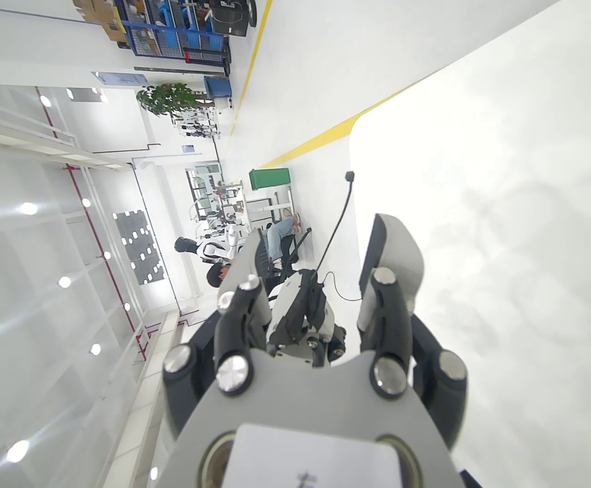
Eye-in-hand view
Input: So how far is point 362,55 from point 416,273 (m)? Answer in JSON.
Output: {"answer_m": 1.52}
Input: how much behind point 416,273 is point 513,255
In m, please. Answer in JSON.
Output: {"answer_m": 0.13}
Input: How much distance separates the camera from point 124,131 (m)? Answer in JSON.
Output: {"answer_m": 5.12}
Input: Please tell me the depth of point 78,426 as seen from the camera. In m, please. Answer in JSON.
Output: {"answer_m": 3.20}
